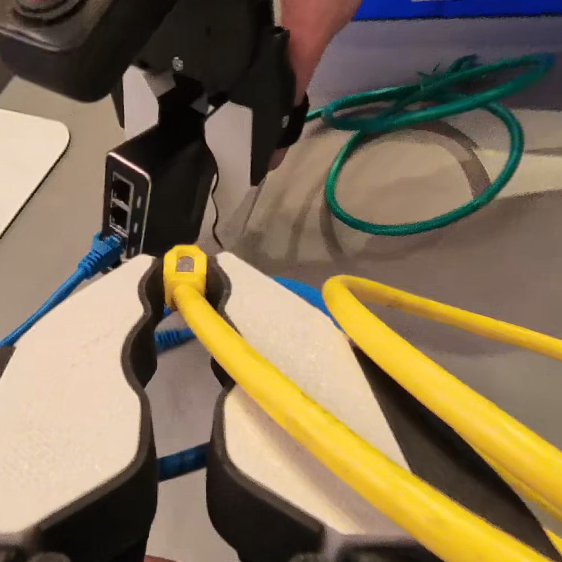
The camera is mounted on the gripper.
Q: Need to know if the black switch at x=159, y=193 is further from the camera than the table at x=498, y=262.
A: no
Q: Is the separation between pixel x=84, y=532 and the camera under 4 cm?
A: no
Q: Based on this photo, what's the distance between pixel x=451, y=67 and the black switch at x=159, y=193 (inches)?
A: approx 9 in
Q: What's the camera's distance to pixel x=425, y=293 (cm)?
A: Estimated at 30 cm.
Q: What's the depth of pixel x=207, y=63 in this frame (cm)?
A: About 21 cm.
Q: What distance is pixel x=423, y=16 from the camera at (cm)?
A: Somewhere near 41 cm.
